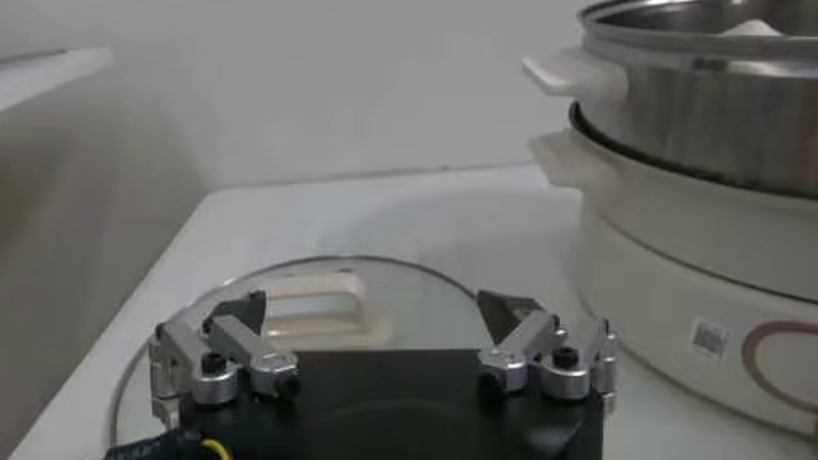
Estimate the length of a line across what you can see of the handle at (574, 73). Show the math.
Real size ≈ 6.3 cm
Endpoints: (524, 71), (626, 76)
Apparent size = sqrt((626 - 524)^2 + (76 - 71)^2) = 102 px
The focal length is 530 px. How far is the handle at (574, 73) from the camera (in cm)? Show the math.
Depth = focal length * real size / apparent size = 530 * 6.3 / 102 = 32.7 cm
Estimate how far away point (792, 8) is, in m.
0.415
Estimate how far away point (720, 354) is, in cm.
28.6
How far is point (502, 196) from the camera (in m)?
0.611
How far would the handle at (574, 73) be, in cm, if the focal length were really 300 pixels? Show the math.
Depth = focal length * real size / apparent size = 300 * 6.3 / 102 = 18.5 cm
